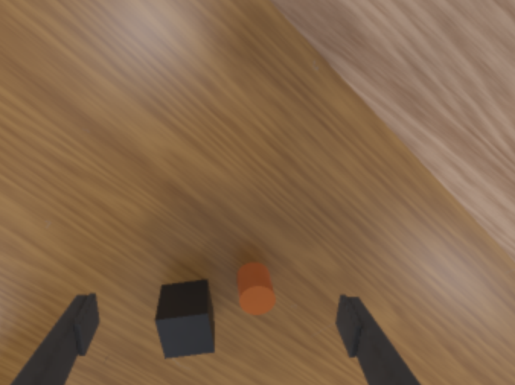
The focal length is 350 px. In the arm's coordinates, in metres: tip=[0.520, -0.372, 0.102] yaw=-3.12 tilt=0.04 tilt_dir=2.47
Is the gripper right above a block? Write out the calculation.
Block: pixel (186, 318)
Spot straight below the gripper: (215, 215)
Error right in the picture ≈ -0.015 m
Error up in the picture ≈ -0.047 m
Picture right, in the arm's axes = (cos(yaw), sin(yaw)) = (cos(-3.12), sin(-3.12)) = (-1.000, -0.022)
Picture up, in the arm's axes = (-sin(yaw), cos(yaw)) = (0.022, -1.000)
Move = error right · picture right + error up · picture up = -0.015 · (-1.000, -0.022) + (-0.047) · (0.022, -1.000) = (0.014, 0.047) m
Goal = tip + move = (0.520, -0.372) + (0.014, 0.047) = (0.534, -0.325) m
Distance to move = √(0.014² + 0.047²) = 0.049 m
Lined up (within 0.02 m)? 0.049 ≥ 0.02, so no
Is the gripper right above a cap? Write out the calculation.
Cap: pixel (255, 288)
Spot straight below the gripper: (215, 215)
Error right in the picture ≈ 0.021 m
Error up in the picture ≈ -0.032 m
Picture right, in the arm's axes = (cos(yaw), sin(yaw)) = (cos(-3.12), sin(-3.12)) = (-1.000, -0.022)
Picture up, in the arm's axes = (-sin(yaw), cos(yaw)) = (0.022, -1.000)
Move = error right · picture right + error up · picture up = 0.021 · (-1.000, -0.022) + (-0.032) · (0.022, -1.000) = (-0.022, 0.032) m
Goal = tip + move = (0.520, -0.372) + (-0.022, 0.032) = (0.498, -0.340) m
Distance to move = √((-0.022)² + 0.032²) = 0.039 m
Lined up (within 0.02 m)? 0.039 ≥ 0.02, so no
